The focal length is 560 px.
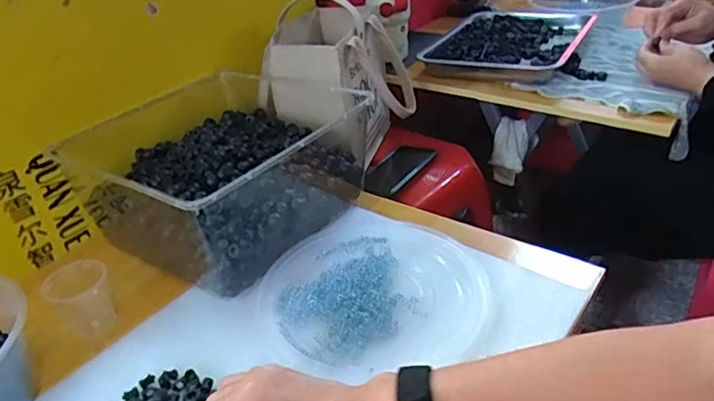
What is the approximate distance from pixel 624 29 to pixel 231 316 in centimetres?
95.6

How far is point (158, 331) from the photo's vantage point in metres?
0.607

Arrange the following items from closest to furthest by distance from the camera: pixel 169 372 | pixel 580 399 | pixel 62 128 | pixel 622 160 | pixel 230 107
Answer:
1. pixel 580 399
2. pixel 169 372
3. pixel 62 128
4. pixel 230 107
5. pixel 622 160

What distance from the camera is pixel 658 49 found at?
3.069ft

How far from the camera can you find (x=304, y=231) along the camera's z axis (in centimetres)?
71.1

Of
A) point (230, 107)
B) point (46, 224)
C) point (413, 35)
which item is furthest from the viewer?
point (413, 35)

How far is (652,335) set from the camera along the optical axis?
354 mm

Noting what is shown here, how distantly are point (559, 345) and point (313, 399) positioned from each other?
0.173 metres

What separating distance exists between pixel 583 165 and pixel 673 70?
0.838ft

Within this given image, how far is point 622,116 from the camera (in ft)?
2.824

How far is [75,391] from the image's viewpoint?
54.6 cm

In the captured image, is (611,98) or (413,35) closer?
(611,98)

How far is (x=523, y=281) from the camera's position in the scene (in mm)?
635

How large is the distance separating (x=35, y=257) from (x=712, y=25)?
1.096 metres

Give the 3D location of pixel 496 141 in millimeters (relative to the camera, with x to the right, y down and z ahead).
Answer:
(286, -121, 1137)

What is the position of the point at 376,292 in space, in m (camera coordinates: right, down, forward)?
(0.021, 0.102, 0.619)

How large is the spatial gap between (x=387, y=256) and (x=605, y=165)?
0.595 meters

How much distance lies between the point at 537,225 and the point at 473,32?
0.438 meters

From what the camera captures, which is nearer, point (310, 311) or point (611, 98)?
point (310, 311)

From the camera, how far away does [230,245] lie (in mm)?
625

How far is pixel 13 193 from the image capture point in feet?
2.282

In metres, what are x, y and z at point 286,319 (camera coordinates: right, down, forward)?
(-0.077, 0.129, 0.606)

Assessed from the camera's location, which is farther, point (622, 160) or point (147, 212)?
point (622, 160)
